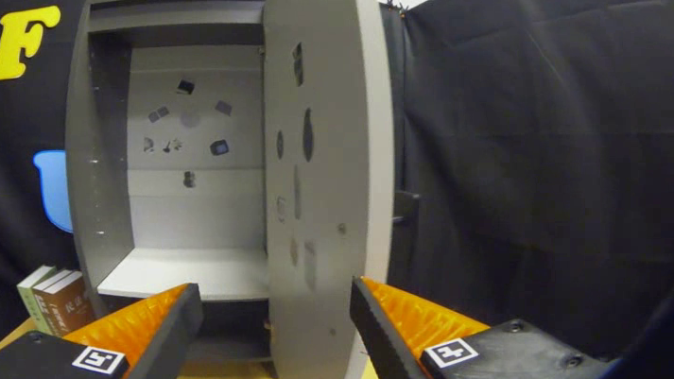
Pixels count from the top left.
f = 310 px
the spot at pixel (444, 240) depth (from camera) ... 109.6 centimetres
the spot at pixel (413, 35) depth (from camera) ... 110.9 centimetres
the spot at pixel (432, 263) depth (from camera) ... 114.9 centimetres
the spot at pixel (112, 180) depth (from camera) ... 53.0 centimetres
the spot at pixel (507, 112) depth (from camera) ... 82.4 centimetres
the spot at pixel (35, 72) depth (from camera) ... 53.4 centimetres
